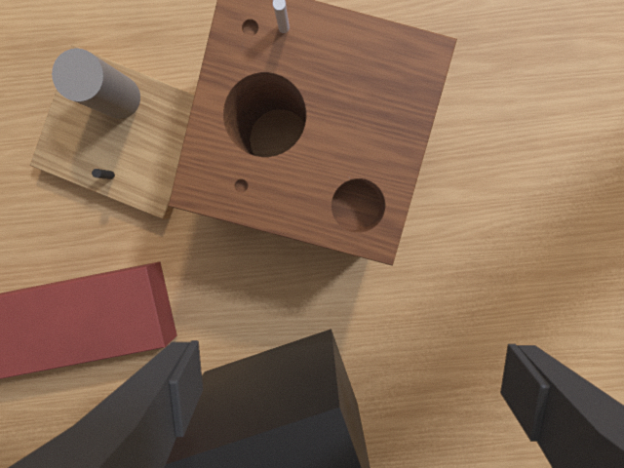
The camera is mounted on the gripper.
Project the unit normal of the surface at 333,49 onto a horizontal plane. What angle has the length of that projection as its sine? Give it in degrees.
0°

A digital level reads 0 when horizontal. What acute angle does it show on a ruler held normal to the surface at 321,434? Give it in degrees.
90°

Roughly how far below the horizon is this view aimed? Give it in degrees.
86°

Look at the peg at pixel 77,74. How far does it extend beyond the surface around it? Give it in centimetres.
4 centimeters

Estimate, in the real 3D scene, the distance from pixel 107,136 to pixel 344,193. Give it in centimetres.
15 centimeters

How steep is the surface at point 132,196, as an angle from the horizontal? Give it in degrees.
0°

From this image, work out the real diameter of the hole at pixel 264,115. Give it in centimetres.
4 centimeters

